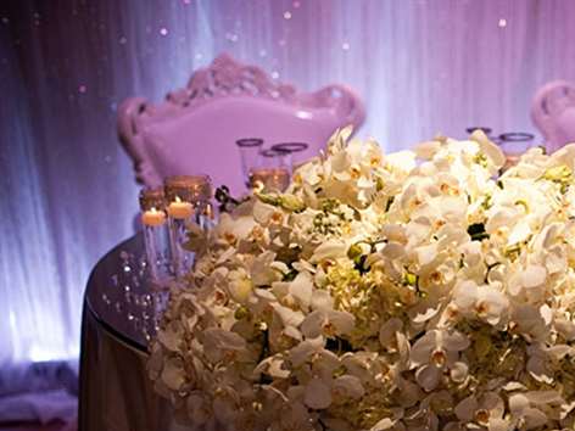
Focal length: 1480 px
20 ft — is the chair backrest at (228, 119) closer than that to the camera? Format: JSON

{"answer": true}

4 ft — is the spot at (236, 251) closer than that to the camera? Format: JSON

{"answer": false}

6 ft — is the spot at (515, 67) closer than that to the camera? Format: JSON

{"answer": false}

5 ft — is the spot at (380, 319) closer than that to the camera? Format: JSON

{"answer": false}

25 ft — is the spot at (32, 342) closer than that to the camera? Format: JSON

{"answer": true}

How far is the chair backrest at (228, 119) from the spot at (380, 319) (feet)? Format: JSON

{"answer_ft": 6.3}

